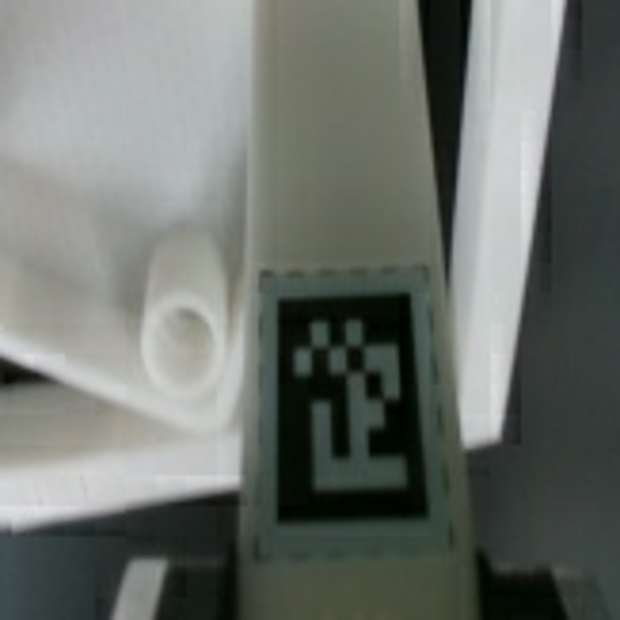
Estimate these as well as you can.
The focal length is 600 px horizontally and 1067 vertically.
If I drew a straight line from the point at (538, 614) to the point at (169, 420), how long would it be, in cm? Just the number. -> 19.6
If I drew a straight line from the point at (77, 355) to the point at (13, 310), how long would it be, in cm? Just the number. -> 2.6
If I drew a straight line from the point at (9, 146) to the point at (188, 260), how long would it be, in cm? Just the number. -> 7.0
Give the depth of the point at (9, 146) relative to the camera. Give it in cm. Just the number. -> 22.8
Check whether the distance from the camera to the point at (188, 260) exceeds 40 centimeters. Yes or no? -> no
